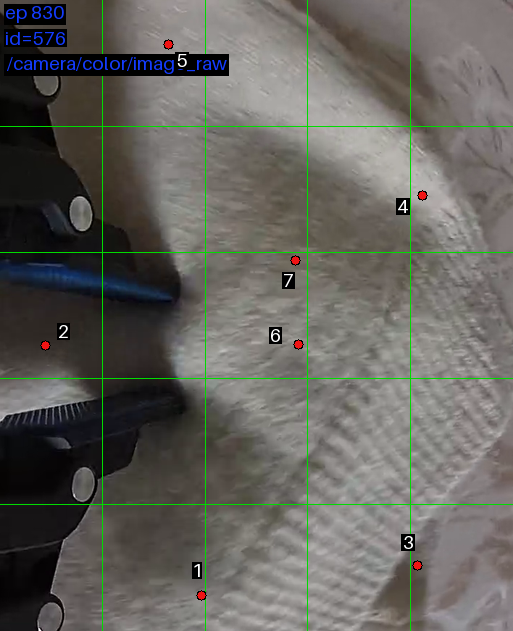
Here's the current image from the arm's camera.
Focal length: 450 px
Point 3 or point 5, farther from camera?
Looks like point 3.
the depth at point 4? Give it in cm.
Approximately 13.4 centimeters.
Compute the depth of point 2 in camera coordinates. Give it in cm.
The depth is 10.0 centimeters.
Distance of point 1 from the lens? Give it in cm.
Somewhere near 9.6 centimeters.
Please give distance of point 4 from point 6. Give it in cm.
~6.5 centimeters
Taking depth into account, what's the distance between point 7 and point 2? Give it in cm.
It's about 6.7 centimeters.
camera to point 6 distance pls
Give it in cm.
About 11.6 centimeters.
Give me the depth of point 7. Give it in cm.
Point 7 sits about 11.8 centimeters away.
